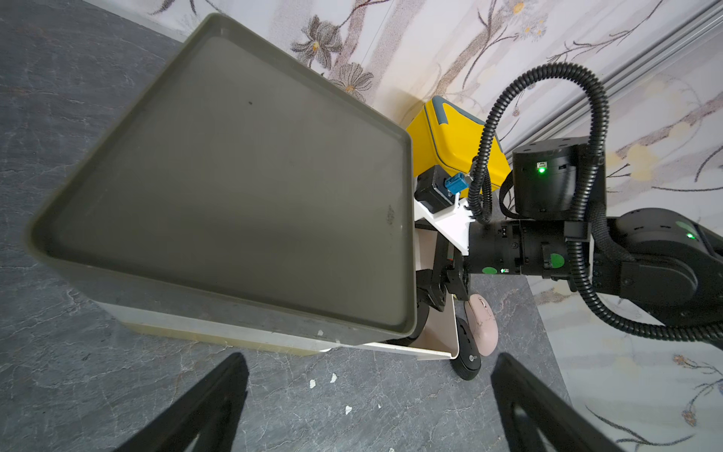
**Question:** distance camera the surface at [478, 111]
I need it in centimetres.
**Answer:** 72.3cm

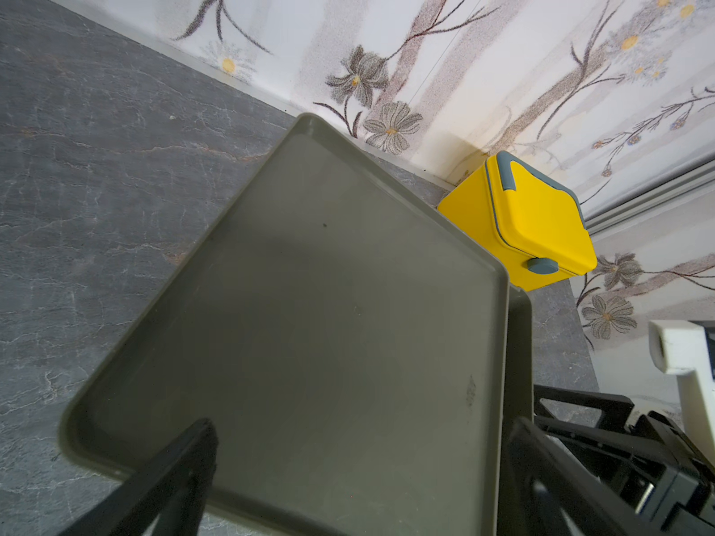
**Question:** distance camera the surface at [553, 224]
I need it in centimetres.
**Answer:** 46.6cm

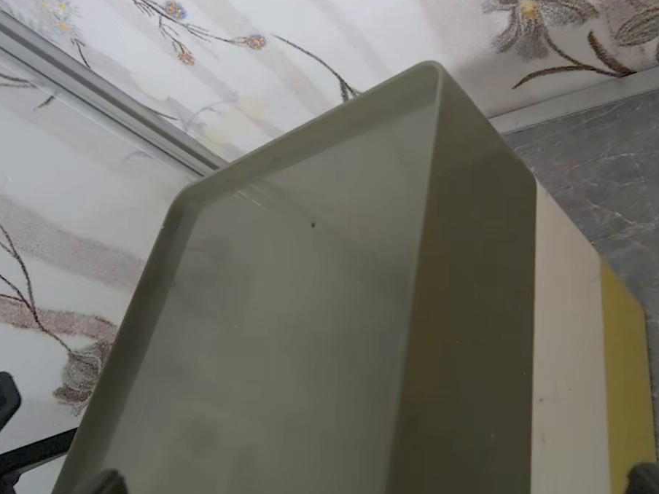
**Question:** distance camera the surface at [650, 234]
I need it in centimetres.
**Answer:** 30.3cm

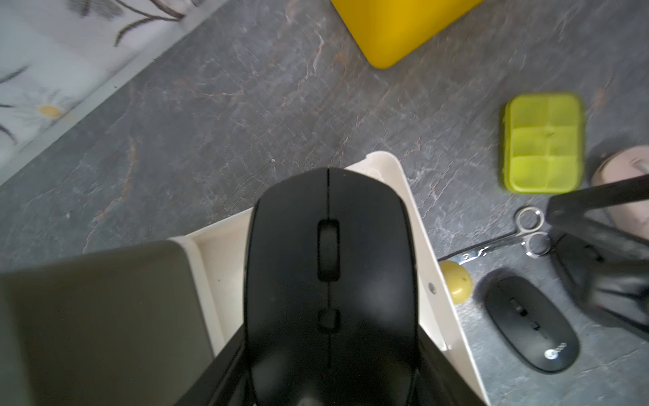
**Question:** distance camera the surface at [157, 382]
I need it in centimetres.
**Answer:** 10.5cm

